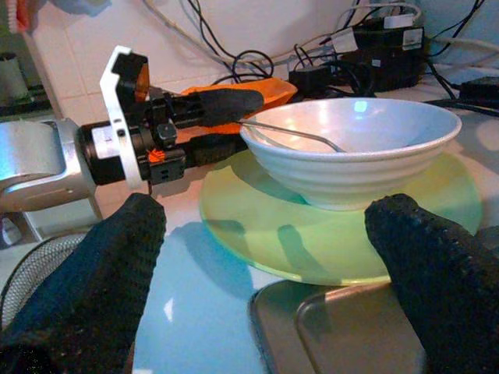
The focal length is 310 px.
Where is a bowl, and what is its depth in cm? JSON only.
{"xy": [392, 138], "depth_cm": 26.0}
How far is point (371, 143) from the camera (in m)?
0.27
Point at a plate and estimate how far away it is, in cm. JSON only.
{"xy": [300, 241], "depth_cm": 19.9}
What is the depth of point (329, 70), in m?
0.53
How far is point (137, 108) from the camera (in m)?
0.24
